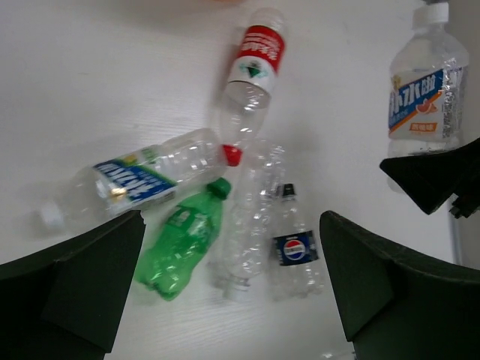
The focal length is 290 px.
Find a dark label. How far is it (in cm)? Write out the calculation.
Location: (295, 247)
Edge pixels: (277, 253), (315, 245)
Apparent size = √((315 - 277)² + (253 - 245)²) = 39 px
Real size ≈ 5.2 cm
Distance from the camera = focal length × real size / apparent size = 290 × 5.2 / 39 = 38.7 cm
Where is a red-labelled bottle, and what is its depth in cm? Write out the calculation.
Location: (253, 73)
Edge pixels: (228, 80), (271, 93)
Apparent size = √((271 - 228)² + (93 - 80)²) = 45 px
Real size ≈ 6.0 cm
Distance from the camera = focal length × real size / apparent size = 290 × 6.0 / 45 = 38.7 cm
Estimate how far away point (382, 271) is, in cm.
8.3
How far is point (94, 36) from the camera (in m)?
0.350
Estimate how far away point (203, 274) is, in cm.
38.5
